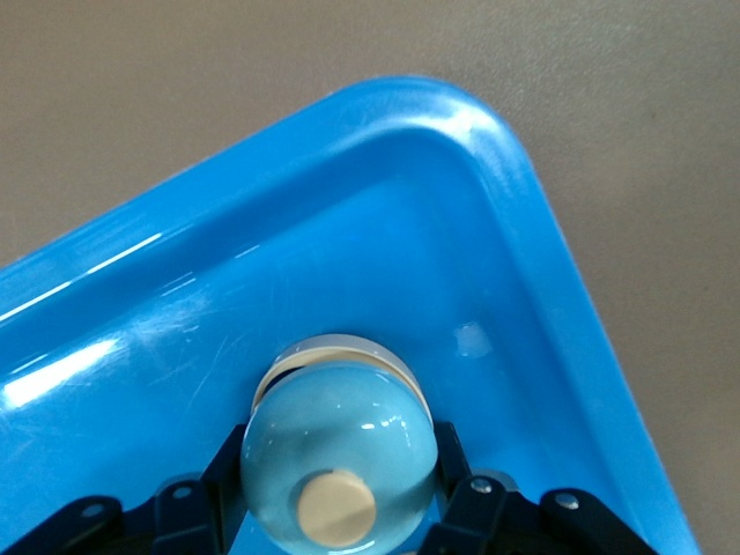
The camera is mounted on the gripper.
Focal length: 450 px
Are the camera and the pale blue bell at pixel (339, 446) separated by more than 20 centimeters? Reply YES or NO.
NO
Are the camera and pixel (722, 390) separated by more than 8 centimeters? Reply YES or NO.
YES
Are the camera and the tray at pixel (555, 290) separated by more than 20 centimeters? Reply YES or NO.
NO
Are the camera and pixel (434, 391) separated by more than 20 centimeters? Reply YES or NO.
NO
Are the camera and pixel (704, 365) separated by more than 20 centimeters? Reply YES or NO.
NO
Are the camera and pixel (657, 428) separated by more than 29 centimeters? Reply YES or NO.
NO
